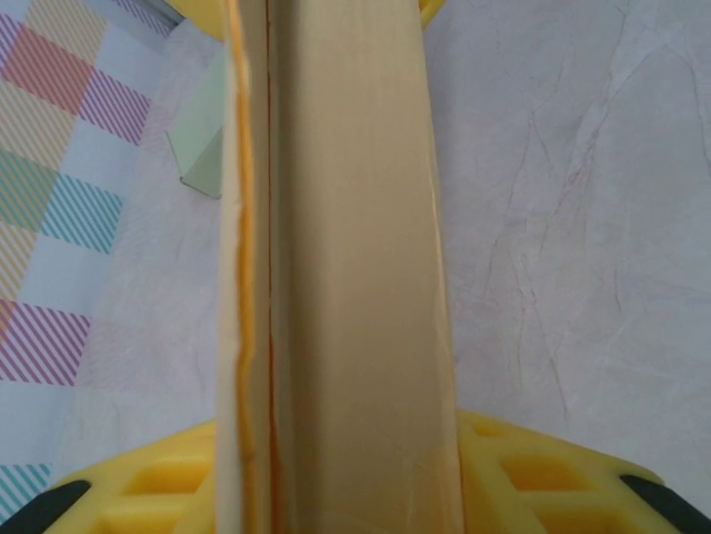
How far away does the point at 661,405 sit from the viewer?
6.49 inches

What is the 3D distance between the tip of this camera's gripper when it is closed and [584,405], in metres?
0.133

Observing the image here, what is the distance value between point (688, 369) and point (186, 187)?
46.7cm

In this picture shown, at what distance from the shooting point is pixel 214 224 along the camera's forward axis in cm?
42.0

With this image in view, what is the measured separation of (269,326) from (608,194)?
0.192 metres

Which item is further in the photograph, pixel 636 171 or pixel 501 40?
pixel 501 40

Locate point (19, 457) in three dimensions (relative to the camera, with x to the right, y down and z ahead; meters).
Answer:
(-0.368, 0.211, 0.482)

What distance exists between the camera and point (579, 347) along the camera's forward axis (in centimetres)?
18.9

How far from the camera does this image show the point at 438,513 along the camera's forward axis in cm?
6.7

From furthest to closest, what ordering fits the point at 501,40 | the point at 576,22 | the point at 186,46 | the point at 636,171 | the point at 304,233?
the point at 186,46, the point at 501,40, the point at 576,22, the point at 636,171, the point at 304,233

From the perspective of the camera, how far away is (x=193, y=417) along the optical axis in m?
0.350

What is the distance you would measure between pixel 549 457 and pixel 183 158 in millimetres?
413

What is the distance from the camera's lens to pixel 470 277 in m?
0.233

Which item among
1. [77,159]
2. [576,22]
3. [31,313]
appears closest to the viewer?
[576,22]

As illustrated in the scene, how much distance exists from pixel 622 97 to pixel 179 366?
37.4 centimetres

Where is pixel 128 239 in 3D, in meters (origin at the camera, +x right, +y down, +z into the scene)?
(-0.279, -0.036, 0.549)

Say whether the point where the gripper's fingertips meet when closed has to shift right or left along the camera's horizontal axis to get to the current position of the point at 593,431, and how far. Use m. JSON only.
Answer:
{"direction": "right", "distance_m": 0.099}

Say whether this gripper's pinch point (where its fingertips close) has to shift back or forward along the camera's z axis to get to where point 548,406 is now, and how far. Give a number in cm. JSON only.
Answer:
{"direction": "forward", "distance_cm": 9.7}

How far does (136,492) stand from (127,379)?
430mm

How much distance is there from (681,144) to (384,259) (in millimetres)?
187

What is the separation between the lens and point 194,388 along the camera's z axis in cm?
36.0

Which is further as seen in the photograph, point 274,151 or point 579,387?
point 579,387

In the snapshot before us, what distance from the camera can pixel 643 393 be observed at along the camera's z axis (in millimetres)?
169

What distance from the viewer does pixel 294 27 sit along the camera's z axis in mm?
78

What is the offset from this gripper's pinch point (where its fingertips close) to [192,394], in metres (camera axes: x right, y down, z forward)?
(-0.131, 0.069, 0.268)

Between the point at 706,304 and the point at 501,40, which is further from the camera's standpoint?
the point at 501,40

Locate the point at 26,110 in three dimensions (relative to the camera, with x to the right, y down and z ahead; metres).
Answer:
(-0.410, -0.200, 0.548)
